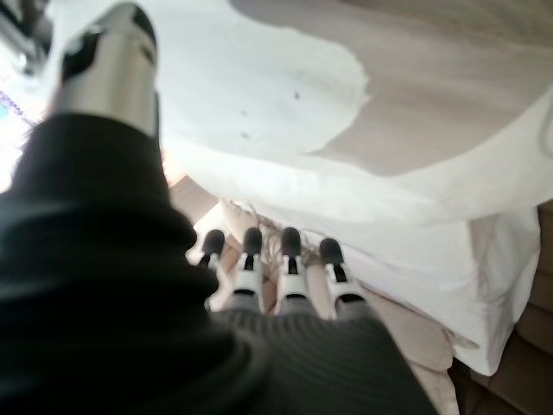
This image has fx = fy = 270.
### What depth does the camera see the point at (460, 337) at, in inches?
That's 30.0 in.

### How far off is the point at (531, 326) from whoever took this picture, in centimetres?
Estimated at 76.4 cm.

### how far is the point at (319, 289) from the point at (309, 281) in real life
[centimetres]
That's roughly 5.4 cm.

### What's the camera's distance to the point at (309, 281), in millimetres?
1206 mm.

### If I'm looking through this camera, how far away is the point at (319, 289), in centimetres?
It's 116.9 cm away.

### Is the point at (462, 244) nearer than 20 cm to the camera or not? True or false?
False.

